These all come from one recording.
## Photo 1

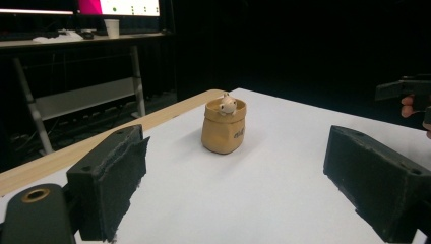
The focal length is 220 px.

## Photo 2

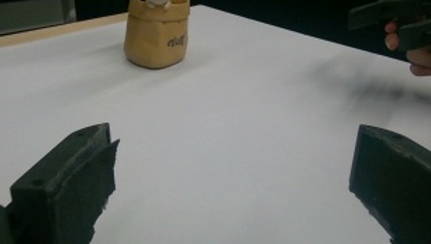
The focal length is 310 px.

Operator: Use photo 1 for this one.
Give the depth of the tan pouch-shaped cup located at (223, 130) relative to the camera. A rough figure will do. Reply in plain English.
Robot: The distance between the camera and the tan pouch-shaped cup located at (223, 130) comes out to 0.4 m.
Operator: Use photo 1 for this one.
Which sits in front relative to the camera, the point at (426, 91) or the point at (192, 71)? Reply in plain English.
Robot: Between the point at (192, 71) and the point at (426, 91), the nearer to the camera turns out to be the point at (426, 91).
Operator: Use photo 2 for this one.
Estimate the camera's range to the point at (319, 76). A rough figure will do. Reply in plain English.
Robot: The camera is separated from the point at (319, 76) by 0.4 m.
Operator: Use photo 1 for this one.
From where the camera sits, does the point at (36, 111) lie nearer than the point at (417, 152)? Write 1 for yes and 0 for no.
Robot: 0
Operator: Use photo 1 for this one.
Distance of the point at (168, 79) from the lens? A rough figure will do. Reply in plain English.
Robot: By my estimate, the point at (168, 79) is 2.3 m from the camera.
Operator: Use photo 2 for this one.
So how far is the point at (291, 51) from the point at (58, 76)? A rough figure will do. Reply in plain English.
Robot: The estimated distance from the point at (58, 76) to the point at (291, 51) is 0.3 m.
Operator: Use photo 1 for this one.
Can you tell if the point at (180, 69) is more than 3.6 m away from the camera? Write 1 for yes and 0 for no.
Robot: 0
